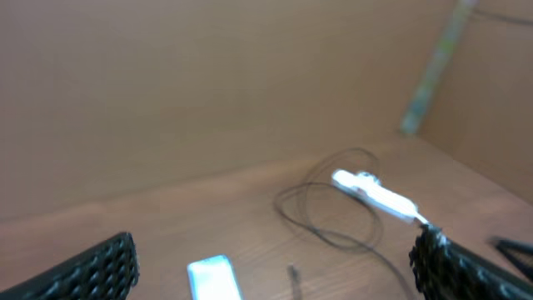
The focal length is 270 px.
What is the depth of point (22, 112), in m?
0.49
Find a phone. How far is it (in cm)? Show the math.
Pixel: (211, 275)
Opposite edges: (191, 285), (234, 276)
Size in pixels = sqrt((234 - 191)^2 + (285 - 276)^2) = 44 px
Real size: about 8.0 cm
Distance = focal length * real size / size in pixels = 270 * 8.0 / 44 = 49.1 cm
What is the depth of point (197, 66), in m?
0.58
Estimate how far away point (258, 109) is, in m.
0.72
